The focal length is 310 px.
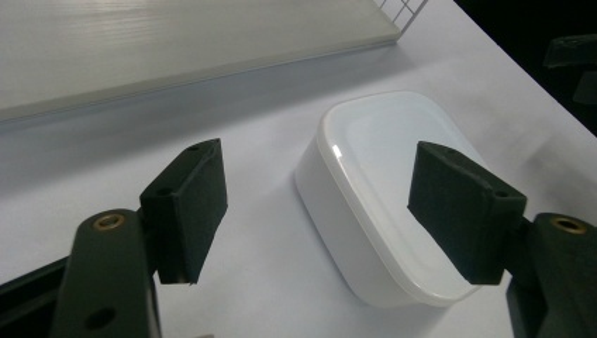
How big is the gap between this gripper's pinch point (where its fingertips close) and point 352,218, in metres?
0.07

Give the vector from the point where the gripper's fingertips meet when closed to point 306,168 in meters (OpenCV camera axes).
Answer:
(0.000, 0.004, 0.090)

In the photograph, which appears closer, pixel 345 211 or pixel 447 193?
pixel 447 193

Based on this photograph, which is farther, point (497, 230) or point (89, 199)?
point (89, 199)

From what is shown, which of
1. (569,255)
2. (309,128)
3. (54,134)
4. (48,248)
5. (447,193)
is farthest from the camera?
(309,128)

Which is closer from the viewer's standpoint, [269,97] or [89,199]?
[89,199]

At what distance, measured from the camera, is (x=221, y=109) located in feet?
0.76

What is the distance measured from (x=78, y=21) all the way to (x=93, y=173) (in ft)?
0.37

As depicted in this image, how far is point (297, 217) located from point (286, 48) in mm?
153

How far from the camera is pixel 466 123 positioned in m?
0.34

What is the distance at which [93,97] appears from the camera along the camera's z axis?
0.19 m

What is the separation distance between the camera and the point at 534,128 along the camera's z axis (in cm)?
39.7

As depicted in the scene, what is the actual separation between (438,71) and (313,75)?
18.9 centimetres

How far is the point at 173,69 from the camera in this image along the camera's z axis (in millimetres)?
215

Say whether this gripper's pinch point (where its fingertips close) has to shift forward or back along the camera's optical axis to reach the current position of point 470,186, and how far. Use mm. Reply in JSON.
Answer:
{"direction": "back", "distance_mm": 27}

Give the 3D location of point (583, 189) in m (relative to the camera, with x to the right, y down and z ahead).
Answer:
(0.345, 0.024, 0.367)

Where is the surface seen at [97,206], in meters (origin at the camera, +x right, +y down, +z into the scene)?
(-0.111, 0.020, 0.167)

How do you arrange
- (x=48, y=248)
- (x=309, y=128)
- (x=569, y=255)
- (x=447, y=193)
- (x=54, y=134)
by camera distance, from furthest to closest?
(x=309, y=128)
(x=54, y=134)
(x=48, y=248)
(x=447, y=193)
(x=569, y=255)

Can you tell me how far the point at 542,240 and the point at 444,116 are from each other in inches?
6.80

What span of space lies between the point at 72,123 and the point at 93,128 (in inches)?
0.46

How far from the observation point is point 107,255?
6.0 cm

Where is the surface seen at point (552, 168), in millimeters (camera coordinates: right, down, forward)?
(306, -1, 366)

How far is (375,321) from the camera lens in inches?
7.56

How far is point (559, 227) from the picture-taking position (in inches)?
2.64

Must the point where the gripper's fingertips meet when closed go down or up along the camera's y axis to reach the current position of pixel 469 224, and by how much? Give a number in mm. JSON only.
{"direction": "down", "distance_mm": 19}

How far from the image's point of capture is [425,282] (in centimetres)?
14.4

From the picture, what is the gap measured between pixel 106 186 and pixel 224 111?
0.09m
